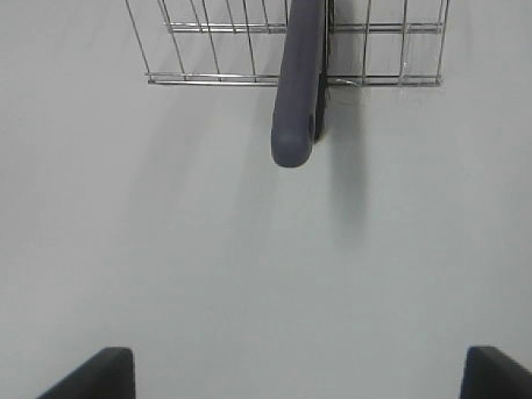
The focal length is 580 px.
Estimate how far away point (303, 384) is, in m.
0.429
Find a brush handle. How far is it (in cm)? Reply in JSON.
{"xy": [292, 126], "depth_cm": 37.9}
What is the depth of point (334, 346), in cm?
44.2
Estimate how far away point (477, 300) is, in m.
0.454
